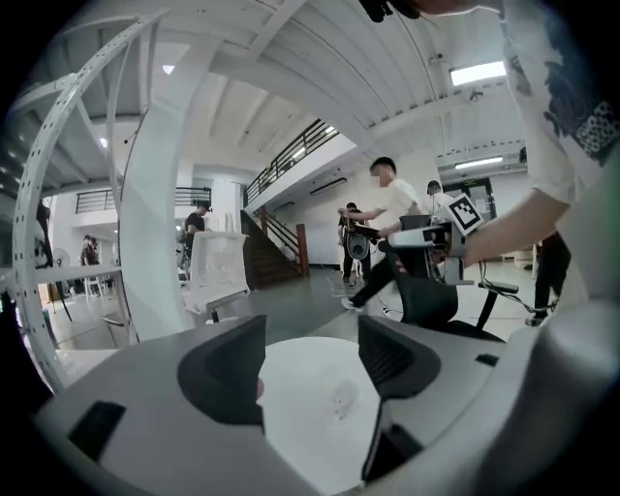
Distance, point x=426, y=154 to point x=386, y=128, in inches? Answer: 57.2
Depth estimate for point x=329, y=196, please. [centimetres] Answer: 407.0
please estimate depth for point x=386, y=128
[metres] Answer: 1.793
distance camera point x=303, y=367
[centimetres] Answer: 36.4
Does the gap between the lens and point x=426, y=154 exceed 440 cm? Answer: no
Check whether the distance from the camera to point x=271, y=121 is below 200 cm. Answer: no
